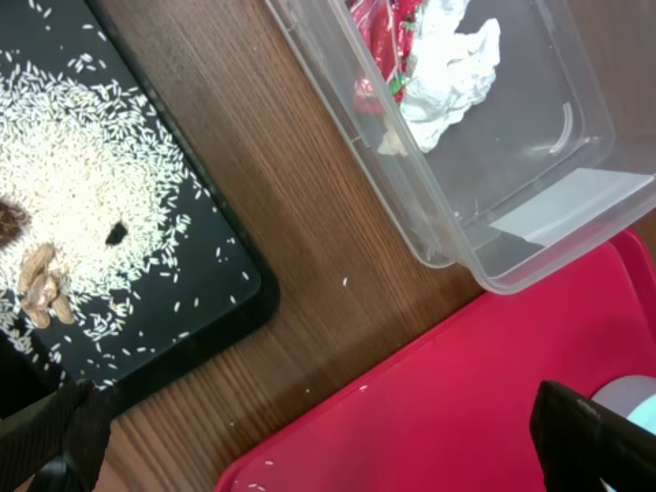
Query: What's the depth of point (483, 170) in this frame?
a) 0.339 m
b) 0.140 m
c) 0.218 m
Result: a
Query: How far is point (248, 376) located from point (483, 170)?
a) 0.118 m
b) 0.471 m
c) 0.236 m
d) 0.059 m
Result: c
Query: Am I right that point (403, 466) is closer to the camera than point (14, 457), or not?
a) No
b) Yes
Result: a
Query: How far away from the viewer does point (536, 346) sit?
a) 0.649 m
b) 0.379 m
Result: b
